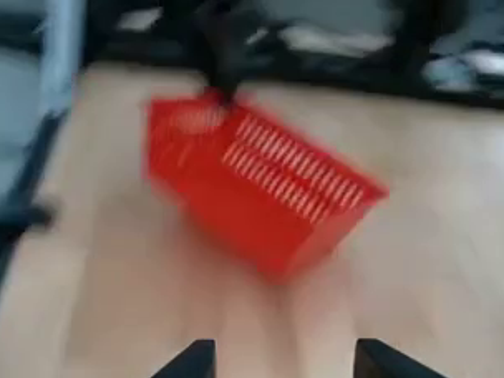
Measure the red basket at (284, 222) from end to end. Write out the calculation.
Real span ≈ 15.2 cm
Edges: (149, 117), (338, 240)
Span in pixels = √((338 − 149)² + (240 − 117)²) = 225 px
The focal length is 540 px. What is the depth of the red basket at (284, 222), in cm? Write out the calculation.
Distance = focal length × real span ÷ span in pixels = 540 × 15.2 ÷ 225 = 36.5 cm
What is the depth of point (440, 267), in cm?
40.1
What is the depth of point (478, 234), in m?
0.440
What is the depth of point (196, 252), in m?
0.375
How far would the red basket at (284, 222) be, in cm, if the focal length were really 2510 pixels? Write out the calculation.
Distance = focal length × real span ÷ span in pixels = 2510 × 15.2 ÷ 225 = 169.6 cm
